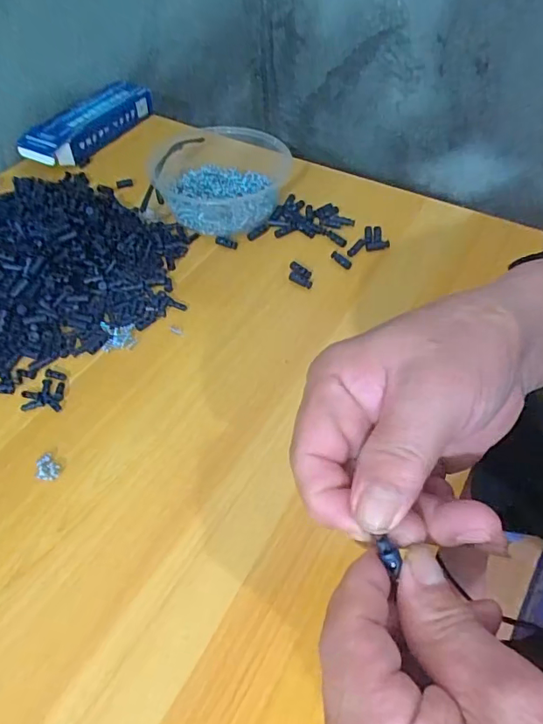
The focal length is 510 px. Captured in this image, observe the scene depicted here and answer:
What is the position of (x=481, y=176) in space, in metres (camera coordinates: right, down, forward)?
(0.357, -0.315, 0.879)

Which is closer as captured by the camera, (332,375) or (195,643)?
(332,375)

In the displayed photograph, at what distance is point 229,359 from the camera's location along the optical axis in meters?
0.424

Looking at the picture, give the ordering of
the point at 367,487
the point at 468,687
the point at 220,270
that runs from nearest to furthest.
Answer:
the point at 468,687, the point at 367,487, the point at 220,270

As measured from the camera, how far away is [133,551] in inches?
12.51

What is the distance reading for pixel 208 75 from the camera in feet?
2.870

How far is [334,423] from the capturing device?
20.4 cm

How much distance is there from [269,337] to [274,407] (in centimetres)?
7.2

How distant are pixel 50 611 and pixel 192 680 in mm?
91

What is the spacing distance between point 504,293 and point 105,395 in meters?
0.295

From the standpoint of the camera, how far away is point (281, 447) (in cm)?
36.5

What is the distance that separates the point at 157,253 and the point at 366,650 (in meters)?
0.417

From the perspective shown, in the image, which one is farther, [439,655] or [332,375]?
[332,375]

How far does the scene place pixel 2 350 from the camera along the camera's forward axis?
416 millimetres

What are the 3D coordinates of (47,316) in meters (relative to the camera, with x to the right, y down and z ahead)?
(-0.188, -0.038, 0.433)

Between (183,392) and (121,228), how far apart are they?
19.8 cm

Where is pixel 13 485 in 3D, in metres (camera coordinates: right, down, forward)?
(-0.176, 0.084, 0.348)

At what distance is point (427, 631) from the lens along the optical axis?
16.6cm

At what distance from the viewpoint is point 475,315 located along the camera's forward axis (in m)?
0.204

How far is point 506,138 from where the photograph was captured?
834 mm

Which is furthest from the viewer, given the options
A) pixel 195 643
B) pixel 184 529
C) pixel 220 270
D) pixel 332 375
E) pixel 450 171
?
pixel 450 171

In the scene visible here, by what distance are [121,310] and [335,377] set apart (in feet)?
0.956

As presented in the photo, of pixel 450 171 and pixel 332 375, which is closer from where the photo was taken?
pixel 332 375
